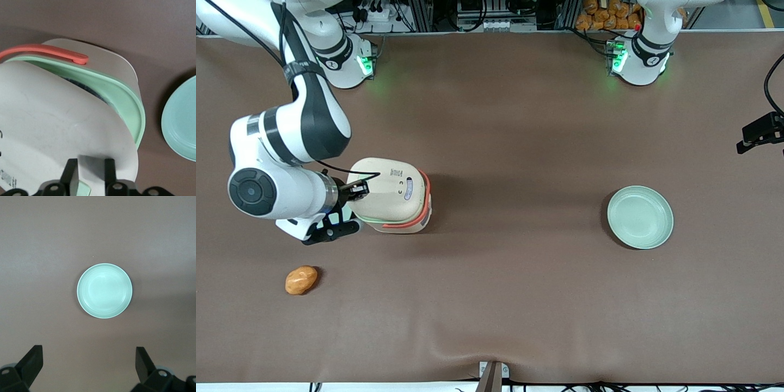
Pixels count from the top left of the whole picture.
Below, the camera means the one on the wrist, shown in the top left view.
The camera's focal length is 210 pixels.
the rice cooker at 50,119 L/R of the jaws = Left
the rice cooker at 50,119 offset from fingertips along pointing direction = 19 millimeters
